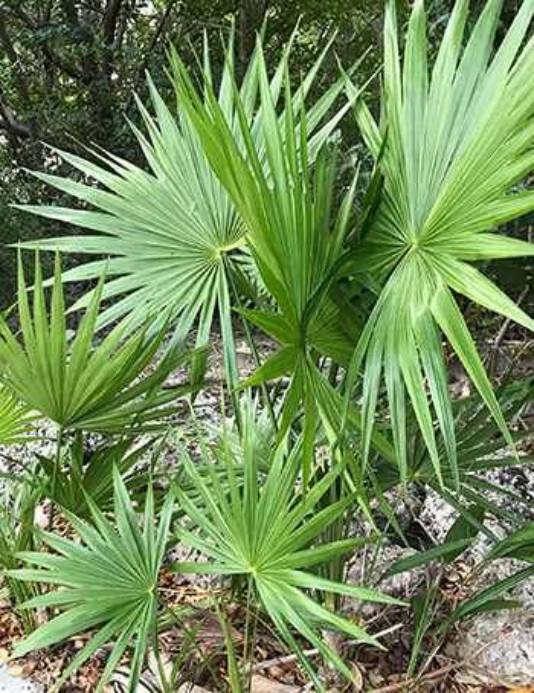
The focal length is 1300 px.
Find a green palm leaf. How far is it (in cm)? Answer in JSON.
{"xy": [168, 215], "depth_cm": 221.1}
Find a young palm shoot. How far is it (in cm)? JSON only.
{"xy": [272, 542], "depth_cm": 190.2}
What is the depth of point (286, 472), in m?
1.933
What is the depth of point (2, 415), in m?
2.236
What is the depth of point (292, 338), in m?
1.855
